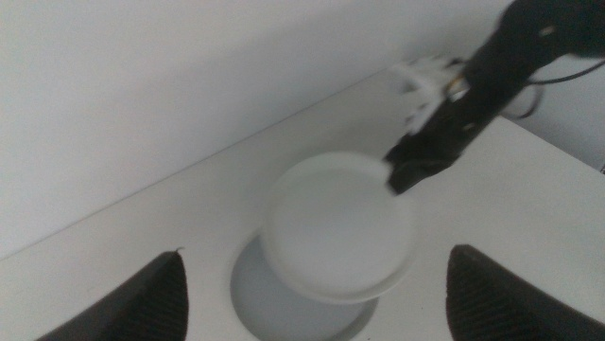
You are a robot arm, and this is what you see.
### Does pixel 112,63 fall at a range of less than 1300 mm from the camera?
yes

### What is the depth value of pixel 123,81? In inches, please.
about 21.5 in

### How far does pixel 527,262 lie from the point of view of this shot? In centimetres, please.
about 57.1 cm

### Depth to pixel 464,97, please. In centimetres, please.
about 38.6 cm

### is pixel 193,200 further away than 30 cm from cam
yes

